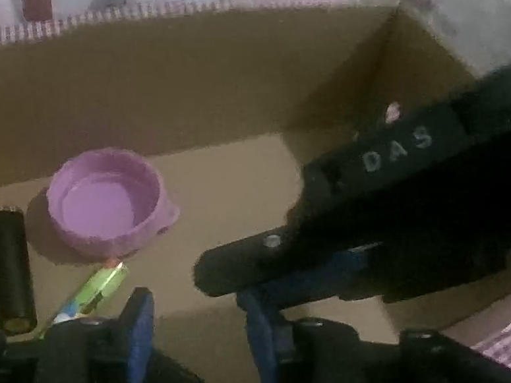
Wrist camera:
### How should the purple bowl at <108, 202> be displaced, using the camera's left/right, up/down and forward/back directions, so that it sits where the cardboard box at <229, 98> is? Measure in inches.
right 3.2, up 2.9, forward 1.3

### Versus the black cylinder, is the purple bowl at <108, 202> further right or further left in the image?
right

### Measured from the cardboard box at <229, 98>, is the black cylinder up or down in the camera frame?
down

### Is the purple bowl at <108, 202> wider than 1.9 inches across? True or false?
true

